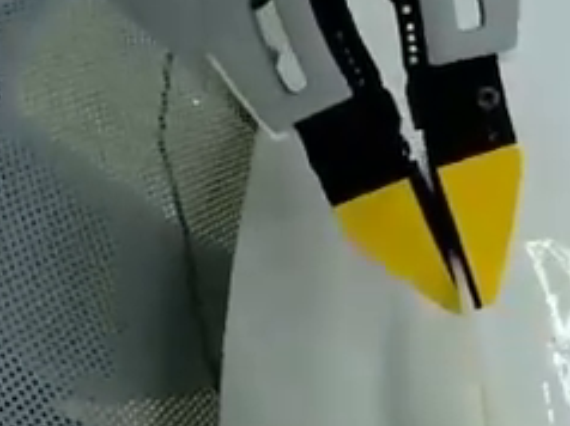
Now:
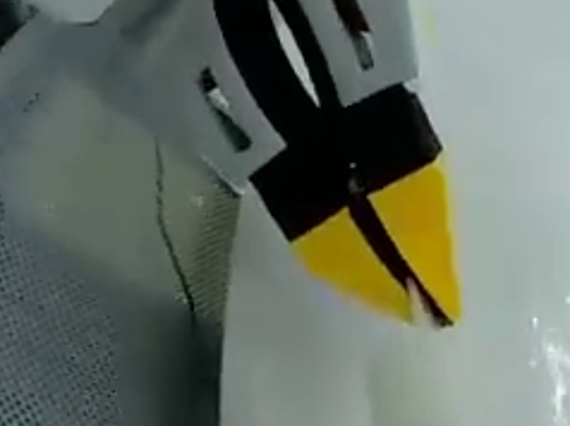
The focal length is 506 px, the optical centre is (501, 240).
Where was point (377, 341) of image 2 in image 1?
[386, 316]
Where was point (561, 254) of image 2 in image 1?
out of view
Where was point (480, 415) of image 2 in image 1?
[484, 407]
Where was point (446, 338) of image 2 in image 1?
[468, 324]
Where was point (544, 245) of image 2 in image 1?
[569, 237]
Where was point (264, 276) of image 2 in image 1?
[279, 227]
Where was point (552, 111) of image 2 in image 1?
out of view
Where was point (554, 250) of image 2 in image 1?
out of view
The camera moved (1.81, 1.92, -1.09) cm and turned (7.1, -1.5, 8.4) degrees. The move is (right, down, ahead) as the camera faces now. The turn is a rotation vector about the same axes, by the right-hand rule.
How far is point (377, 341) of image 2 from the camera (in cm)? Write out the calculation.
Match in image 1: (386, 316)
Lens distortion: small
Corrected for the turn = (386, 316) rotated by (-7.1, 1.5, -8.4) degrees = (414, 396)
Parallax in y = 396 - 341 = 55 px
Pixels from centre = 396 - 240 = 156 px
Depth = (focal length * move down - pixels from centre * move ahead) / parallax = (506 * 1.92 - 156 * (-1.09)) / 55 = (971.52 - (-170.04)) / 55 = 1141.56 / 55 = 20.8 cm
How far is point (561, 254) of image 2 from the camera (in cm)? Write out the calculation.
Match in image 1: out of view, so can't triangulate
Depth ~ 23.5 cm
